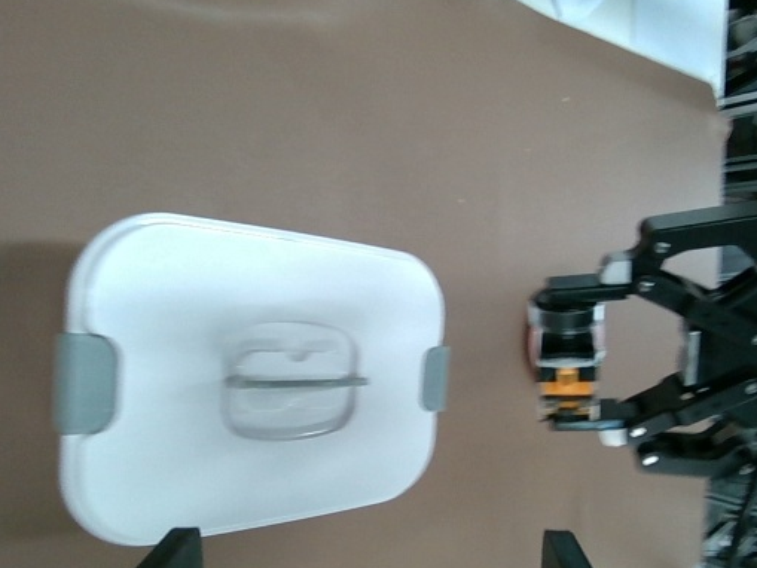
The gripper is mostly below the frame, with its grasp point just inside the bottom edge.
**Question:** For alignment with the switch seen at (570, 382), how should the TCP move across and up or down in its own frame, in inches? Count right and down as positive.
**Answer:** (4.1, -1.0)

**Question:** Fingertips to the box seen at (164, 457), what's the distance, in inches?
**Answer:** 11.7

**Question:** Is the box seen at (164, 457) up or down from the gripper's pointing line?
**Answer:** down

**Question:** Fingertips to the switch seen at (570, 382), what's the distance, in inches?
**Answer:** 7.9

